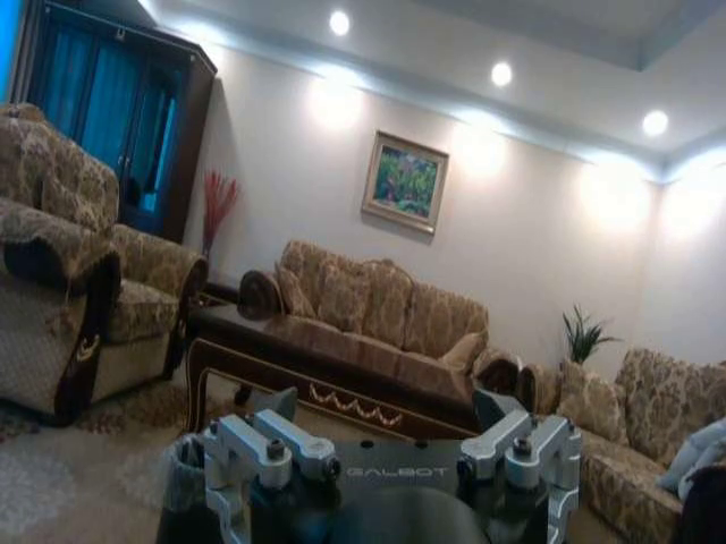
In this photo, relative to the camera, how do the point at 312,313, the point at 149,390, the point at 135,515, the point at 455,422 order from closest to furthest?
the point at 135,515, the point at 455,422, the point at 149,390, the point at 312,313

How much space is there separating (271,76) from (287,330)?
2628 mm

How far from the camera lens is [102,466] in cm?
145.5

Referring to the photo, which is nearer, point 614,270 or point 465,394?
point 465,394

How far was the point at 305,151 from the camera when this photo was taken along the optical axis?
3841 millimetres

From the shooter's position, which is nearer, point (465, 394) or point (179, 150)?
point (465, 394)

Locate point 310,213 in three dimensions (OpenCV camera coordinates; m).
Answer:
(-0.591, -0.503, 3.819)

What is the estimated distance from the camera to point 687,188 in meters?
3.410

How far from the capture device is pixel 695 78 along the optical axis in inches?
106.79

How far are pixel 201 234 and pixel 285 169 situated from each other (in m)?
1.018

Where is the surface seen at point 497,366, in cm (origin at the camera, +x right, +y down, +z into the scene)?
(99.4, 50.8, 280.2)

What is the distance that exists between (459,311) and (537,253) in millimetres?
1005

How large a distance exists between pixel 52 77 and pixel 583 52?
4.790 meters

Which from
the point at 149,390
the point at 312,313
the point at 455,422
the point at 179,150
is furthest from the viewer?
the point at 179,150

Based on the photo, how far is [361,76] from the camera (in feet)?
12.624

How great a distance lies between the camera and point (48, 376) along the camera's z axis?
5.097 feet

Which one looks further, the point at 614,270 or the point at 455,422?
the point at 614,270

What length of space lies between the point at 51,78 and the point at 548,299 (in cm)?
517.1

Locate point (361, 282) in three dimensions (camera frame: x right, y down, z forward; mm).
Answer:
(-55, 32, 3424)

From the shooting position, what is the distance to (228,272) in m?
3.795

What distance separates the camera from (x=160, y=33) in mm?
3431

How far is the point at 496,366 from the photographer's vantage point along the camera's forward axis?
280.2 cm

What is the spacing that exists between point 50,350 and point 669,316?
4.413 metres
